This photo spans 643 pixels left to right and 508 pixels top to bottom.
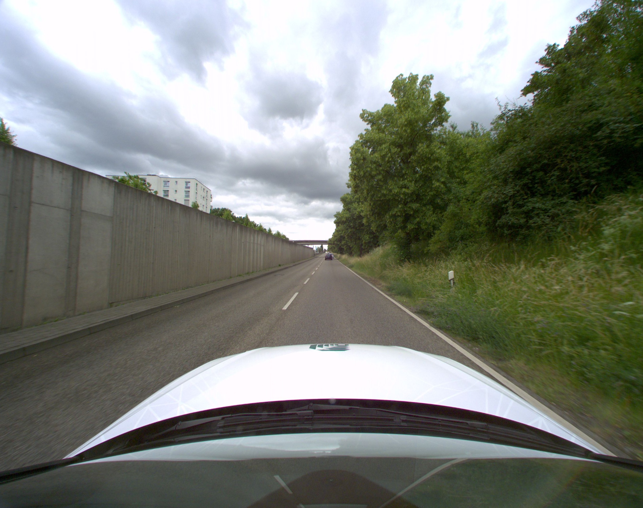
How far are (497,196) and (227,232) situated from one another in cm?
1250

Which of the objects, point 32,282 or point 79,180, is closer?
point 32,282

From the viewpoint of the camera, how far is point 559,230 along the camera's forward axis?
588cm

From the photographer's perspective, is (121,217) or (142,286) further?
(142,286)

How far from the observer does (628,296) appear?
125 inches

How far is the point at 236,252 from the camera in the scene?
49.4 feet

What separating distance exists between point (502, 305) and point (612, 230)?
2.41 meters

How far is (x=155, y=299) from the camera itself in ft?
24.8

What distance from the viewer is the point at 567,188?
6.38 m

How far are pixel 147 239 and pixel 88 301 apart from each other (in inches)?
95.5

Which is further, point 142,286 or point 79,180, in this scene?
point 142,286

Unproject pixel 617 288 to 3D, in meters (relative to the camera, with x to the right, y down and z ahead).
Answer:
(3.99, 0.48, 3.30)

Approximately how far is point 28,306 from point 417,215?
12925mm

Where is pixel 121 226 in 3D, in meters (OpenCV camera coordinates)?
(-5.67, -0.73, 6.68)

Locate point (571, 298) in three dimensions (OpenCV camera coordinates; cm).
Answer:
(337, 62, 330)

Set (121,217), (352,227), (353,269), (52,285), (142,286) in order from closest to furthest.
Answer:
(52,285), (121,217), (142,286), (353,269), (352,227)

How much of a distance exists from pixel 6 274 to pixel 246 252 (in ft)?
41.7

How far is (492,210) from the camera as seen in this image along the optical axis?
7.86 meters

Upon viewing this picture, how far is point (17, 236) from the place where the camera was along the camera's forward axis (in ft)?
14.5

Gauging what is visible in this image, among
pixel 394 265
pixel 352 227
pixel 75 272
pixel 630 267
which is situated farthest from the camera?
pixel 352 227

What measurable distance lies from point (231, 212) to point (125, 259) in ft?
221

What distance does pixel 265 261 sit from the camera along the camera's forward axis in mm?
21848

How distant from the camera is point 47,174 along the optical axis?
193 inches
